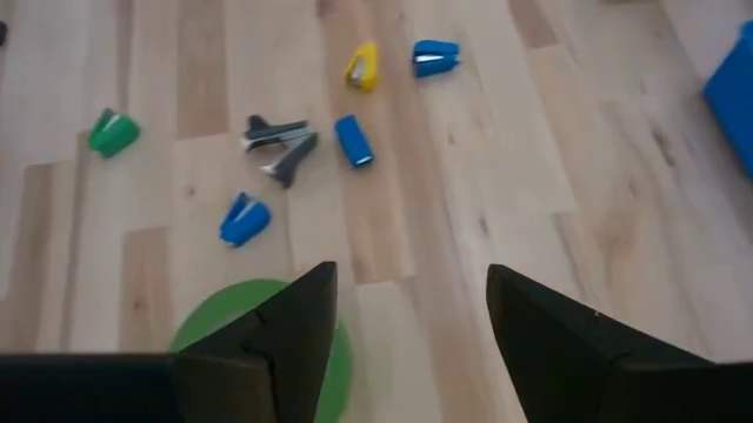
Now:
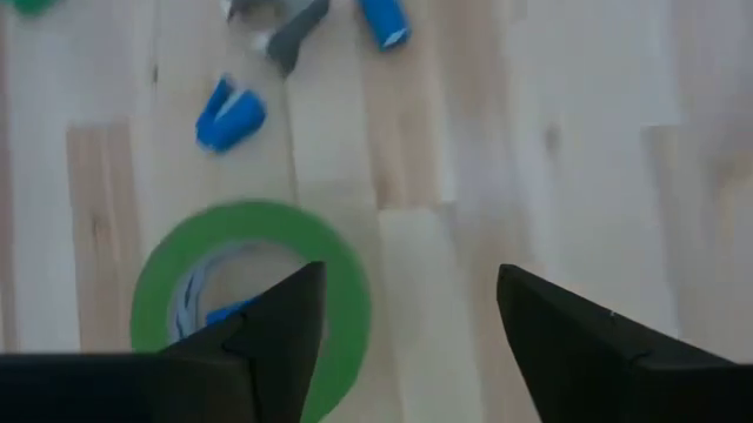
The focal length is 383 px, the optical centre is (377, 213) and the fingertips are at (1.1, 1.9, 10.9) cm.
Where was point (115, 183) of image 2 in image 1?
[155, 273]
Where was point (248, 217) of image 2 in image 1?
[257, 292]
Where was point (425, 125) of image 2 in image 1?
[388, 220]
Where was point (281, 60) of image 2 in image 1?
[283, 179]
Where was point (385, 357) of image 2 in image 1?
[365, 415]
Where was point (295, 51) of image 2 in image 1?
[293, 172]
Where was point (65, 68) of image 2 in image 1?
[126, 192]
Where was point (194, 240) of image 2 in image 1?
[216, 310]
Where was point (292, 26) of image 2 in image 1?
[291, 155]
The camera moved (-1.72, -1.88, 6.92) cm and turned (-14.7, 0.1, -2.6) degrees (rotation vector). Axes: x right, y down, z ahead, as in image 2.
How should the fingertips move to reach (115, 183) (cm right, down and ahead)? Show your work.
Same point in image 1: (155, 273)
Lens distortion: small
Without the rotation = (155, 273) rotated by (14.7, -0.1, 2.6) degrees = (155, 164)
Shift in x = 155 − 115 = 40 px
Pixels from centre = 155 − 377 = -222 px
Depth = (focal length × move right − pixels from centre × move ahead) / shift = (383 × (-1.72) − (-222) × 6.92) / 40 = (-658.76 − (-1536.24)) / 40 = 877.48 / 40 = 21.9 cm
Right of the camera ≈ -15.1 cm
Down from the camera ≈ -1.7 cm
Offset = (right, down, depth) − fingertips = (-15.1, -1.7, 21.9) − (1.1, 1.9, 10.9) = (-16.2, -3.6, 11.0) cm
Would closing now pinch that exact spot? no
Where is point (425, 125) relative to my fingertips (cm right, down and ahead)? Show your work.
Same point in image 1: (388, 220)
Lens distortion: small
Without the rotation = (388, 220) rotated by (14.7, -0.1, 2.6) degrees = (390, 121)
Shift in x = 390 − 425 = -35 px
Pixels from centre = 390 − 377 = 13 px
Depth = (focal length × move right − pixels from centre × move ahead) / shift = (383 × (-1.72) − 13 × 6.92) / (-35) = (-658.76 − 89.96) / (-35) = -748.72 / (-35) = 21.4 cm
Right of the camera = (x − centre x) × depth / focal length = (425 − 377) × 21.4 / 383 = 2.7 cm
Down from the camera = (y − centre y) × depth / focal length = (125 − 213) × 21.4 / 383 = -4.9 cm
Offset = (right, down, depth) − fingertips = (2.7, -4.9, 21.4) − (1.1, 1.9, 10.9) = (1.6, -6.8, 10.5) cm
Would closing now pinch that exact spot? no
